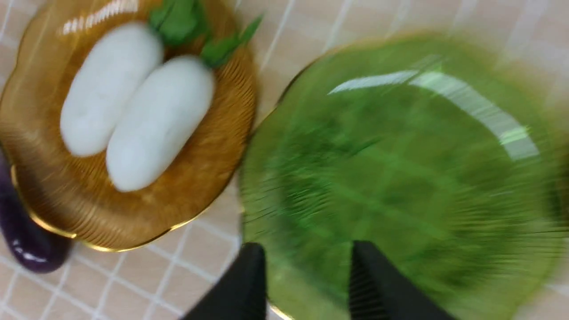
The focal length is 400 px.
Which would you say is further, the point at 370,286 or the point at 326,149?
the point at 326,149

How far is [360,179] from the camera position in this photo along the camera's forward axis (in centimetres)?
31.3

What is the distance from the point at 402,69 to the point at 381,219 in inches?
4.51

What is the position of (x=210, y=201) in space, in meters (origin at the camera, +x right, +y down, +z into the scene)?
(-0.060, 0.029, 0.325)

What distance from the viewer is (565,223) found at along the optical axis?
28.3 cm

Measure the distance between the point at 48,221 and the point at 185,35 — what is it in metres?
0.184

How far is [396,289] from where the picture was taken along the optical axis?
9.0 centimetres

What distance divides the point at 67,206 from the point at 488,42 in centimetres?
34.9

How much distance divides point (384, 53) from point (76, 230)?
0.921 feet

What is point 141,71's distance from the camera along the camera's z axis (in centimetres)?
29.1

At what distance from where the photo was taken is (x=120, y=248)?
326mm

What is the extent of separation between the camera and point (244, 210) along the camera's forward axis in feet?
1.076

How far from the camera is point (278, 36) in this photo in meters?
0.326

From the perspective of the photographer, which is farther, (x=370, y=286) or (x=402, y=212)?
(x=402, y=212)

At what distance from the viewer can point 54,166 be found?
34.0 cm

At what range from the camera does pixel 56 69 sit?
34.5 cm

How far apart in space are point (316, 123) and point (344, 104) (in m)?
0.026

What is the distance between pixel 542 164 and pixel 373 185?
11.8cm

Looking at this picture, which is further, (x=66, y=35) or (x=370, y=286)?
(x=66, y=35)

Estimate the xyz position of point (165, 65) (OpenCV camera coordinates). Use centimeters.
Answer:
(-8.6, -7.2, 29.1)

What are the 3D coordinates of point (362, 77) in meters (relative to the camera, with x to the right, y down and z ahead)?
(0.060, -0.067, 0.307)
